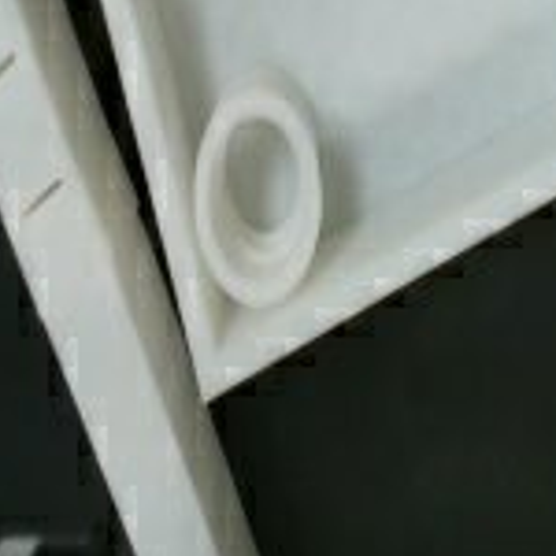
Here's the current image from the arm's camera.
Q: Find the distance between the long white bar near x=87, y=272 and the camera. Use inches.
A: approx. 6.2 inches
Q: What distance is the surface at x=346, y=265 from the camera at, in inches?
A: approx. 6.3 inches
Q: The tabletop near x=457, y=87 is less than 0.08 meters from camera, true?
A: no
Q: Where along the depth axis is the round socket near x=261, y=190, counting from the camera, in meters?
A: approx. 0.174 meters
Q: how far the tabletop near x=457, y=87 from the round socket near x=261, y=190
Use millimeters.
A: approx. 61 millimeters
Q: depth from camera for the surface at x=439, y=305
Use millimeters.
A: approx. 182 millimeters
